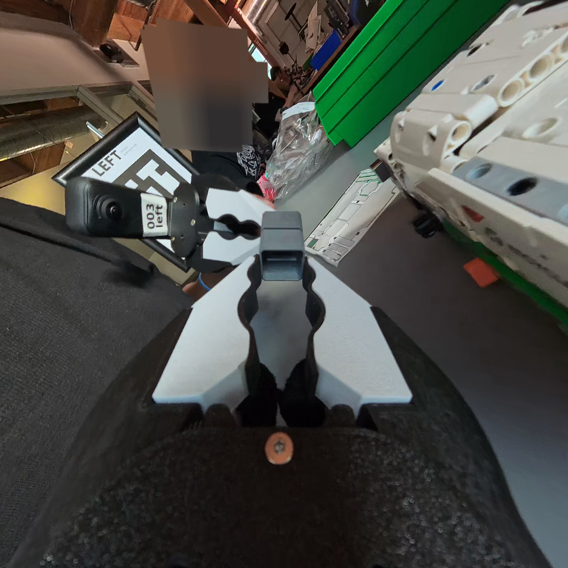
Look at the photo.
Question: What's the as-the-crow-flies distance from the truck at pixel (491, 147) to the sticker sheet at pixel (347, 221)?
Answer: ~22.8 cm

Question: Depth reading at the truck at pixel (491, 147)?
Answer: ~7.6 cm

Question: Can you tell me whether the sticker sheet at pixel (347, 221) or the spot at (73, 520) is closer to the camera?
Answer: the spot at (73, 520)

